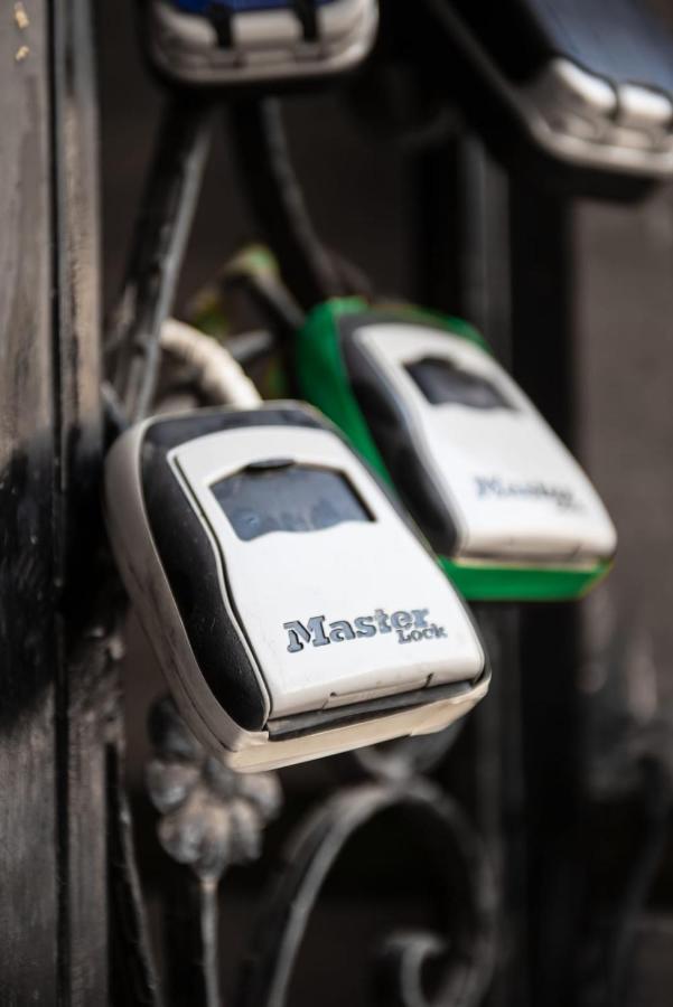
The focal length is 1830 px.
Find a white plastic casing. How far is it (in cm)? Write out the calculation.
Pixel: (297, 594)
Edge pixels: (109, 460), (455, 718)
Apparent span = sqrt((455 - 109)^2 + (718 - 460)^2) = 432 px
Actual span: about 11.2 cm
Distance from the camera = focal length * actual span / apparent span = 1830 * 11.2 / 432 = 47.4 cm
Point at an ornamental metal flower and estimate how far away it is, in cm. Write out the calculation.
Pixel: (205, 800)
Edge pixels: (151, 711), (243, 863)
Apparent span = sqrt((243 - 151)^2 + (863 - 711)^2) = 178 px
Actual span: about 5.5 cm
Distance from the camera = focal length * actual span / apparent span = 1830 * 5.5 / 178 = 56.5 cm
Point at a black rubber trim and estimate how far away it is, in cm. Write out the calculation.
Pixel: (199, 556)
Edge pixels: (188, 415), (242, 726)
Apparent span = sqrt((242 - 188)^2 + (726 - 415)^2) = 316 px
Actual span: about 8.1 cm
Distance from the camera = focal length * actual span / apparent span = 1830 * 8.1 / 316 = 46.9 cm
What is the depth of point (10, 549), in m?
0.488
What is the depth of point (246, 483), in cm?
49.8
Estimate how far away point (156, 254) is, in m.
0.573
